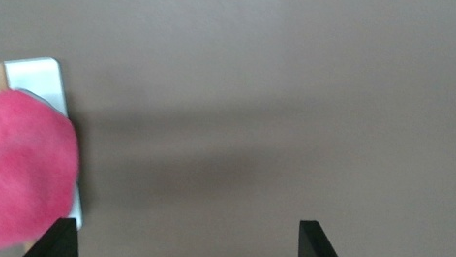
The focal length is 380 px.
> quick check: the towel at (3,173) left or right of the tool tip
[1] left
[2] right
[1] left
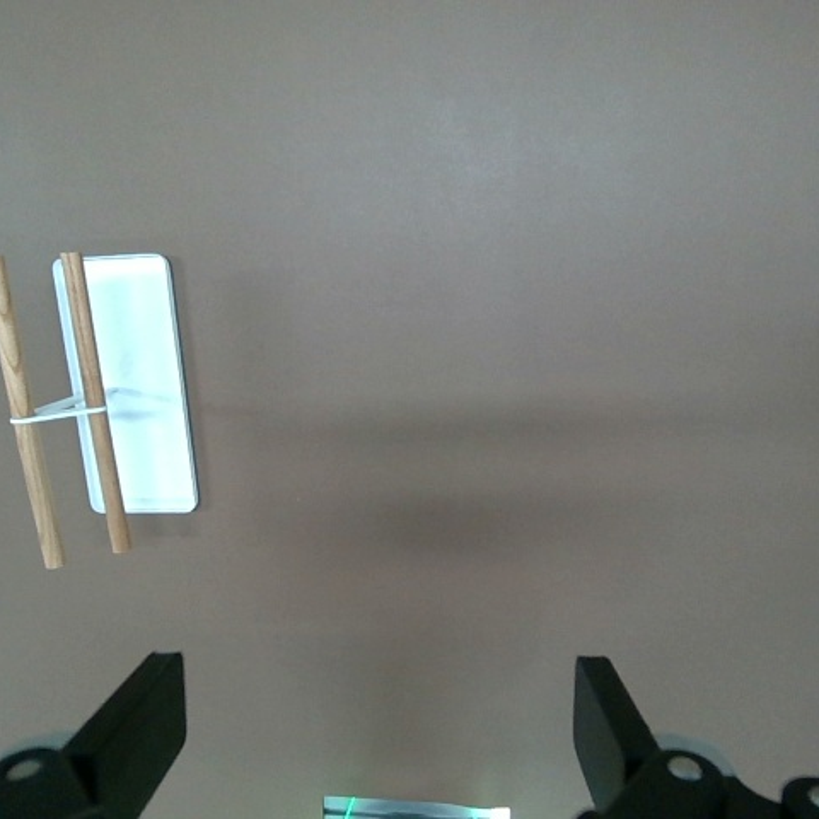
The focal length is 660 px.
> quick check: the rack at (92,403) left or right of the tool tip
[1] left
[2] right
[1] left
